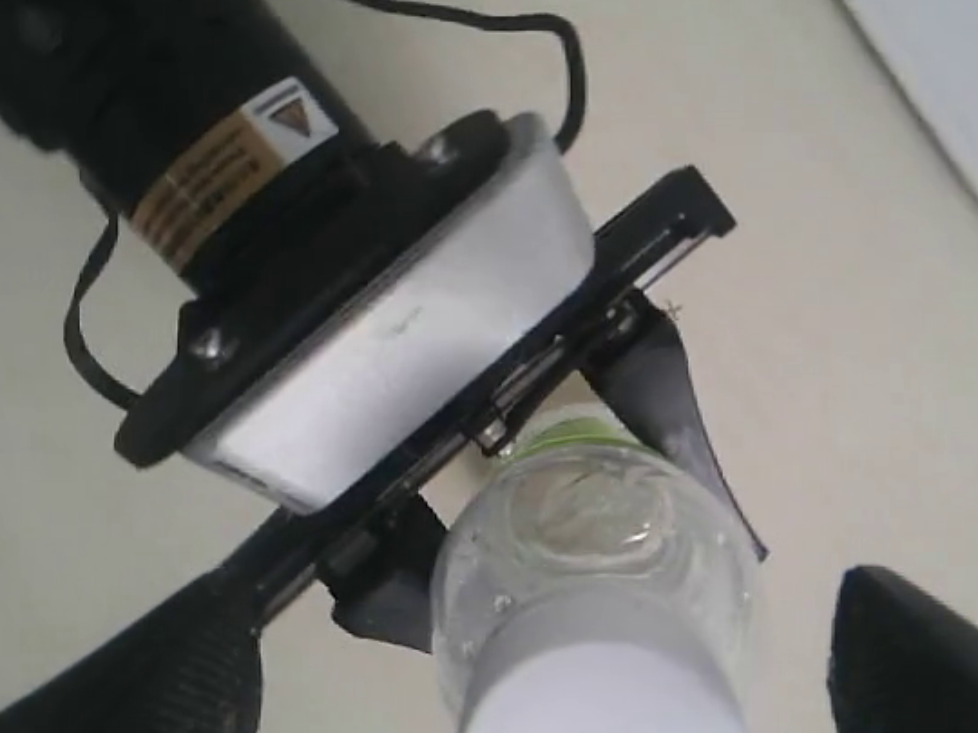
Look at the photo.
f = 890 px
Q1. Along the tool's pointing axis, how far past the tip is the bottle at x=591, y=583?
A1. 17 millimetres along the approach axis.

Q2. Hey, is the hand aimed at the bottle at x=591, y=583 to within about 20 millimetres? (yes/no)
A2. Yes.

